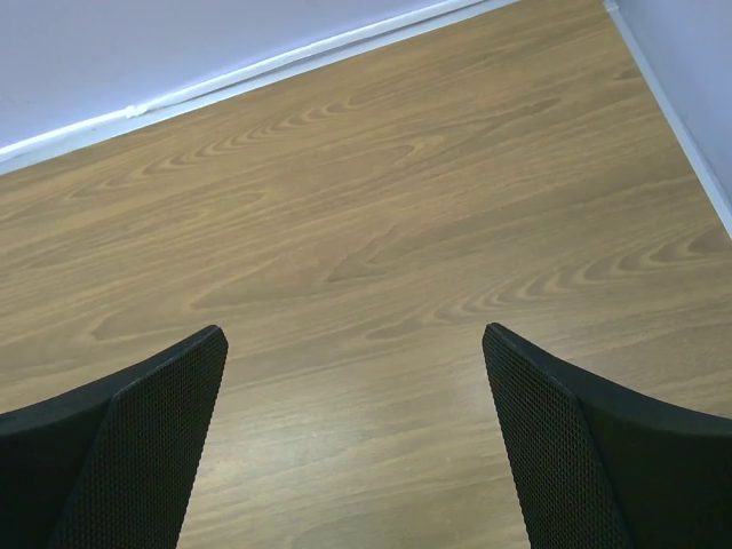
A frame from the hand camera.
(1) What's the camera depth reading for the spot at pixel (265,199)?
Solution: about 43.9 cm
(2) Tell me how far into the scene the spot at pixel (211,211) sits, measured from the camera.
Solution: about 45.0 cm
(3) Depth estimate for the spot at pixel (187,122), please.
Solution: about 50.0 cm
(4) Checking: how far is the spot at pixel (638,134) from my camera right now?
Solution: about 37.6 cm
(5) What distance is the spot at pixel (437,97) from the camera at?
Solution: about 43.4 cm
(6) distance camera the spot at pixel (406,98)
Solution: about 44.2 cm
